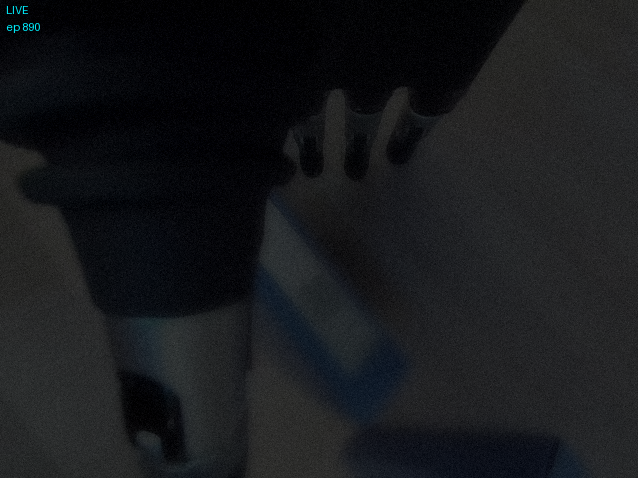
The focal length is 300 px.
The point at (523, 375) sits 17.6 cm from the camera.
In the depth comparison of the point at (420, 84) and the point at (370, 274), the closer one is the point at (420, 84).
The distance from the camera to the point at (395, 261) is 19.5 cm.
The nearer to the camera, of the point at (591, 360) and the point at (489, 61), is the point at (489, 61).
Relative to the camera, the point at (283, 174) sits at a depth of 5.8 cm.
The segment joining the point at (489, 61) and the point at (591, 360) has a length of 15.0 cm.
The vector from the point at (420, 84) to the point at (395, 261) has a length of 13.2 cm.
